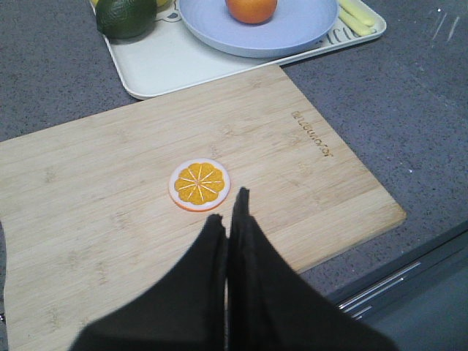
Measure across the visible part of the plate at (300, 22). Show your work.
Real size ≈ 19.0 cm
Edges: (189, 28), (330, 28)
Apparent size = 330 - 189 = 141 px
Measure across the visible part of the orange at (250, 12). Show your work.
Real size ≈ 6.2 cm
Edges: (229, 12), (273, 12)
Apparent size = 273 - 229 = 44 px
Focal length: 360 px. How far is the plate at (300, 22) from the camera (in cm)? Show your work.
Depth = focal length * real size / apparent size = 360 * 19.0 / 141 = 48.5 cm
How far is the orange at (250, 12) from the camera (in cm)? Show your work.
Depth = focal length * real size / apparent size = 360 * 6.2 / 44 = 50.7 cm
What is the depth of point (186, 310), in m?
0.065
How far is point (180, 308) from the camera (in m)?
0.066
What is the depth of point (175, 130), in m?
0.378
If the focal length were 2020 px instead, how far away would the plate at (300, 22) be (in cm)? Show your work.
Depth = focal length * real size / apparent size = 2020 * 19.0 / 141 = 272.2 cm
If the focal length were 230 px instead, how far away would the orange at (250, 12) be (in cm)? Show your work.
Depth = focal length * real size / apparent size = 230 * 6.2 / 44 = 32.4 cm
